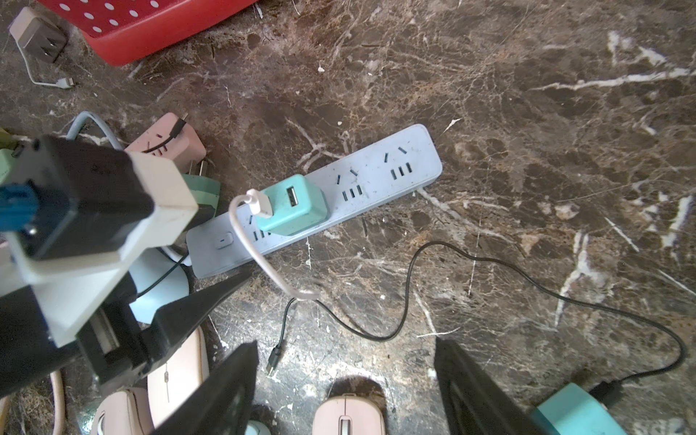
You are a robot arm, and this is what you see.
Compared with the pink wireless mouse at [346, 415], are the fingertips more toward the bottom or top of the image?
top
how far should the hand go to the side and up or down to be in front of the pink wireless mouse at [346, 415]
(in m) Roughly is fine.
0.00 left, 0.13 down
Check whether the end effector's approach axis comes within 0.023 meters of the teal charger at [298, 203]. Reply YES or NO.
NO
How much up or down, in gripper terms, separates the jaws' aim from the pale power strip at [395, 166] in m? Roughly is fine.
0.03 up
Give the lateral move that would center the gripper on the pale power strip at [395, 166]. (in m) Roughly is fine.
0.04 right
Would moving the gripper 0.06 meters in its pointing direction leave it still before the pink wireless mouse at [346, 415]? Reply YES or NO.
NO
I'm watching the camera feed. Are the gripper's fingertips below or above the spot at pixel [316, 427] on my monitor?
above
